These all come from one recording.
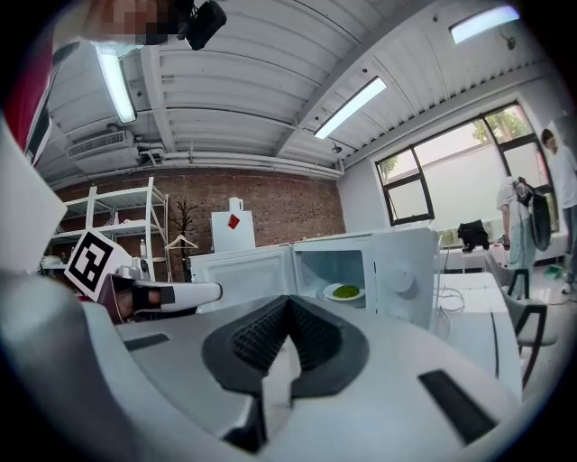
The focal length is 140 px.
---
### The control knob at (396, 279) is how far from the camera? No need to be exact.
Around 168 millimeters.

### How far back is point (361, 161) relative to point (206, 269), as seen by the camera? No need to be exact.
Around 2387 millimeters.

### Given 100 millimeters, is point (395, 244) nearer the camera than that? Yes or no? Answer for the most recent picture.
No.

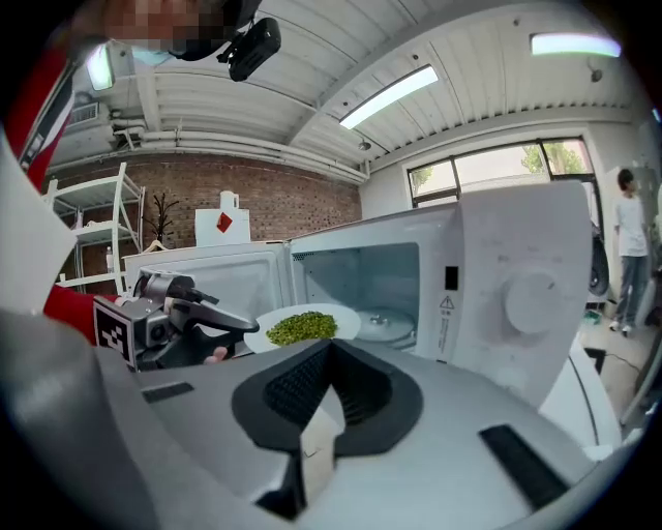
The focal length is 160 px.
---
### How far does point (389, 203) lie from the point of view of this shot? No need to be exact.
Around 2902 millimeters.

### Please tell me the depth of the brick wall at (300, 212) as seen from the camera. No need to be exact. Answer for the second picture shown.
Around 2449 millimeters.

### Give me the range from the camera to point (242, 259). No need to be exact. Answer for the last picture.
Around 279 millimeters.

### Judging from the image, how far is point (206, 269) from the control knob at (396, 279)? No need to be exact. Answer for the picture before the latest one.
Around 458 millimeters.

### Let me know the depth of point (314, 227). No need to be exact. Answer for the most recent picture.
Around 2614 millimeters.

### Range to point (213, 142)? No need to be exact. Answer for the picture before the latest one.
Around 1906 millimeters.

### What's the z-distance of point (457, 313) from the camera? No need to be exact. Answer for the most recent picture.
Around 112 millimeters.

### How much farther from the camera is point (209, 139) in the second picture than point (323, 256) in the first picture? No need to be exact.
843 millimeters.

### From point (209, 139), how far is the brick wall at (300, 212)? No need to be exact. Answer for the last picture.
Around 1699 millimeters.

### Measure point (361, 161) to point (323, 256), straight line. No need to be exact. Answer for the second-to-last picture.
Around 3121 millimeters.

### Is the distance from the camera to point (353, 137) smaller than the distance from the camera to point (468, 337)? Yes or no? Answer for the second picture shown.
No.

